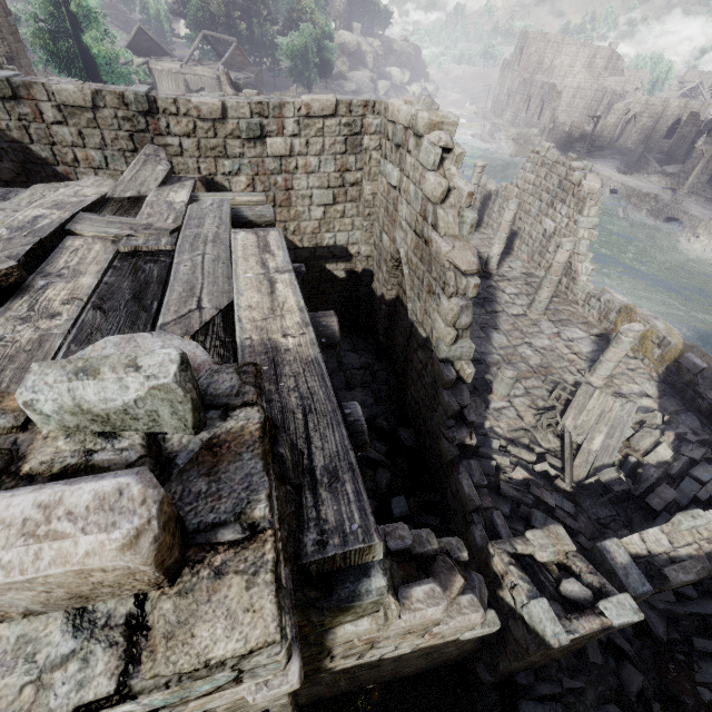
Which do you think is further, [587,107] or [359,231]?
[587,107]

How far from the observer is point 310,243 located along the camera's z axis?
35.3ft

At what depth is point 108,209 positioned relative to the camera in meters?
5.88

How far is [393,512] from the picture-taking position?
7590 millimetres

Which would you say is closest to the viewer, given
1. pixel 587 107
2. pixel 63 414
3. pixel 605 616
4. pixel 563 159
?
pixel 63 414

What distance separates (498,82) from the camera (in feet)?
233

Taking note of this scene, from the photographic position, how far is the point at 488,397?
36.4ft

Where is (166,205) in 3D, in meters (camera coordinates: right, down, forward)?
(-3.26, -2.59, 6.11)

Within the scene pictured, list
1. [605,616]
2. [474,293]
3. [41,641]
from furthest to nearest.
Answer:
[474,293] > [605,616] > [41,641]

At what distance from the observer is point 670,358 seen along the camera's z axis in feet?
39.7

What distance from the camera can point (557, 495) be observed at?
328 inches

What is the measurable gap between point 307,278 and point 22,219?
739cm

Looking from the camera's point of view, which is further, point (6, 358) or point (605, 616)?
point (605, 616)

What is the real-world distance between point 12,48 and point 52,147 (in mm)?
27339

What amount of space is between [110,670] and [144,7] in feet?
341

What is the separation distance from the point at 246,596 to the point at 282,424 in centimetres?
128

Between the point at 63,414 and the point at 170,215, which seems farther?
the point at 170,215

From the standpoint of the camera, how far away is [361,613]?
6.89 feet

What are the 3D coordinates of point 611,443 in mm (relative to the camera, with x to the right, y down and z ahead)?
(6808, 2329, 9492)

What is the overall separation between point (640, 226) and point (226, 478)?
4401 cm

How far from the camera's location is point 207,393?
1742mm

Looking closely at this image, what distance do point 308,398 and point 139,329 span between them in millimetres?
1815

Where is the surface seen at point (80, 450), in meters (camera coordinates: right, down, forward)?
(-1.01, 0.35, 1.31)
